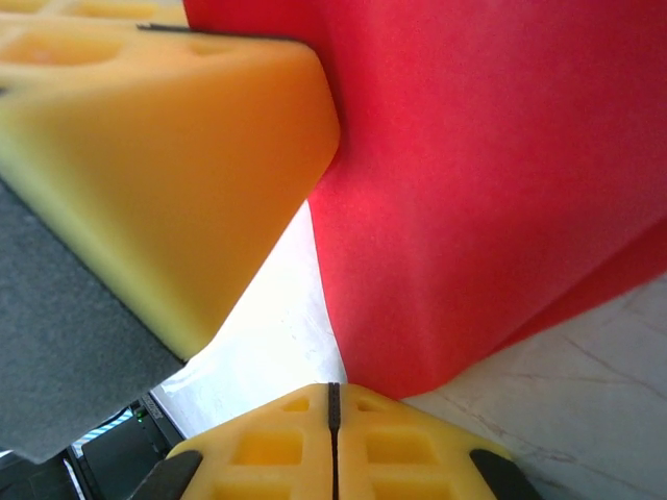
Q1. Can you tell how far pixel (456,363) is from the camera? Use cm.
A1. approx. 6.3 centimeters

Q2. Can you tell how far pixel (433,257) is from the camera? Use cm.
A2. approx. 5.9 centimeters

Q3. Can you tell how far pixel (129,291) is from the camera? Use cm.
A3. approx. 4.3 centimeters

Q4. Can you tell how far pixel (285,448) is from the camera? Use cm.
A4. approx. 7.0 centimeters

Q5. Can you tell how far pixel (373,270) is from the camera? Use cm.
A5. approx. 7.0 centimeters

